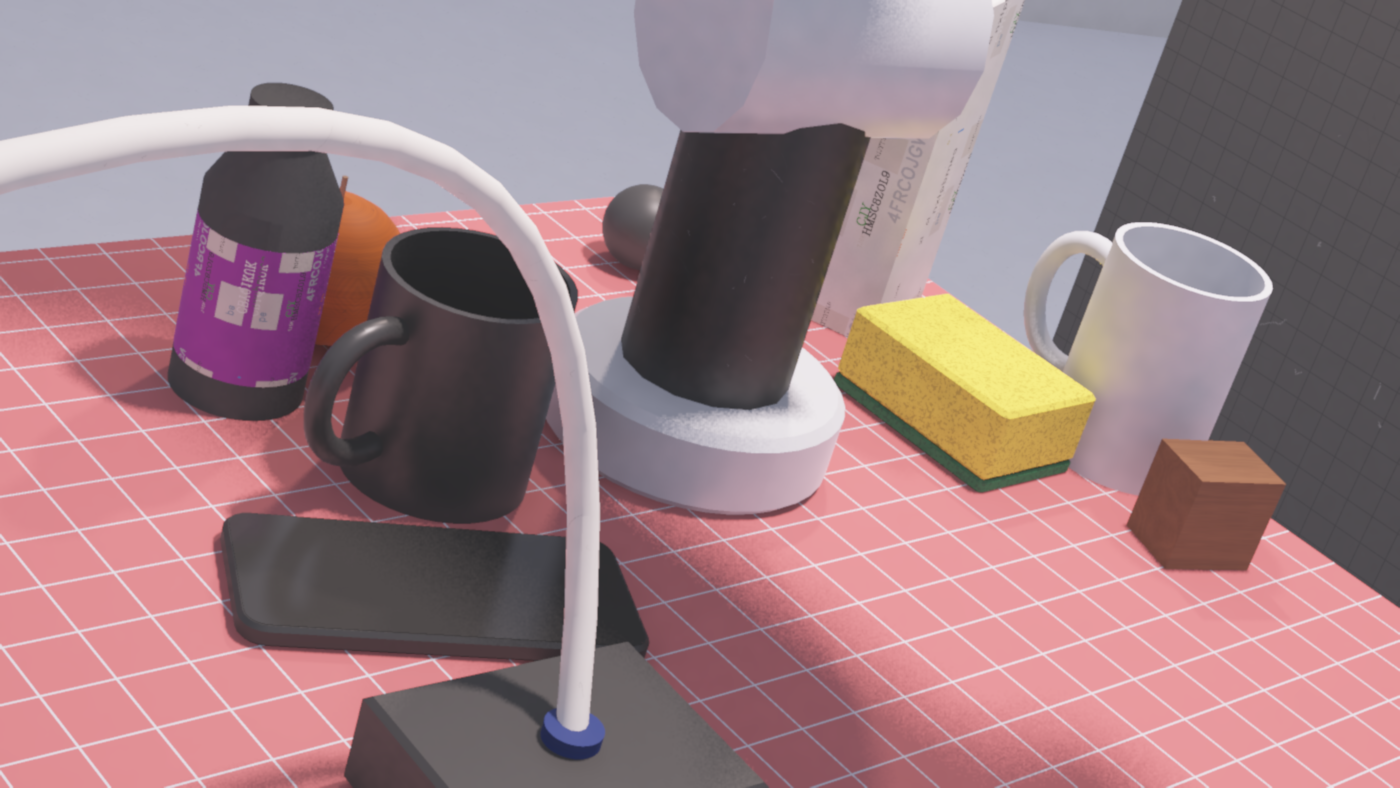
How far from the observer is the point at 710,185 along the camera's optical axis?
33.88 inches

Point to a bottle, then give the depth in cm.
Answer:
(257, 275), 83.3 cm

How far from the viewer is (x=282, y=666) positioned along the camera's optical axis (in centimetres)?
73.8

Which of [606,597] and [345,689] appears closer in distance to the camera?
[345,689]

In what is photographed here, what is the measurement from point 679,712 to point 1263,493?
1.116 ft

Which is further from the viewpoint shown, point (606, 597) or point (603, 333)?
point (603, 333)

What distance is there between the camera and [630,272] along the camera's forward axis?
3.502ft

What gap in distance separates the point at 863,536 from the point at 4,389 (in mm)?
331

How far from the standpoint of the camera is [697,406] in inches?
35.15

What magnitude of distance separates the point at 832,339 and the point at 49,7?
8.913 feet

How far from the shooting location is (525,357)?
0.813 meters

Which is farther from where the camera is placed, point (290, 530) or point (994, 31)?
point (994, 31)

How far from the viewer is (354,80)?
140.73 inches

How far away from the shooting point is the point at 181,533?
0.788 m

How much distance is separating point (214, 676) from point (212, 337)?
16.6 centimetres

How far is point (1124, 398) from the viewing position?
3.242 ft

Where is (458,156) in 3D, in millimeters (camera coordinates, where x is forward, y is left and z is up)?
(581, 61, 60)

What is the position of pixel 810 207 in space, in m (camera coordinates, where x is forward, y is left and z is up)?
(0.861, -0.041, 0.070)
